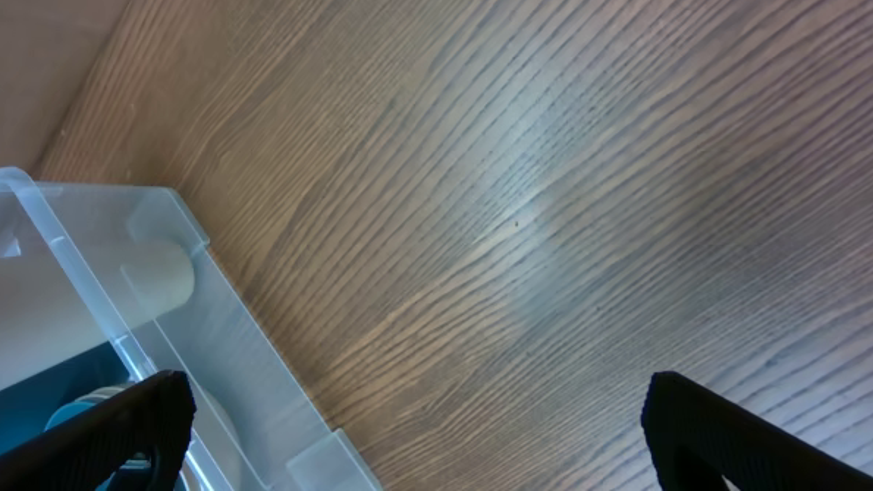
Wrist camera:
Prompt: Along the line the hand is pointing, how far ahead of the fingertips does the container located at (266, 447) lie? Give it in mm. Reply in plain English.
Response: Counting only the direction the gripper points, the container located at (266, 447) is ahead of the jaw tips by 245 mm.

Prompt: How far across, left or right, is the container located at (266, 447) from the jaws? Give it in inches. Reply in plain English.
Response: To line the gripper up with the container located at (266, 447), it needs to move 5.4 in left.

